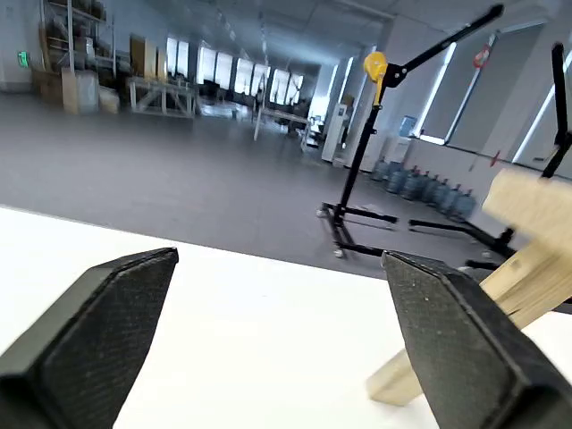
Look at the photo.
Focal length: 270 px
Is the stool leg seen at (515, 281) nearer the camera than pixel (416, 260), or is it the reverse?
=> pixel (416, 260)
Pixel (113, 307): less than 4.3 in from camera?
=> yep
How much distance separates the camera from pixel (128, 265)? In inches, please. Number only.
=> 2.9
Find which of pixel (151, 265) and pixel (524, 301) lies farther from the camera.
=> pixel (524, 301)
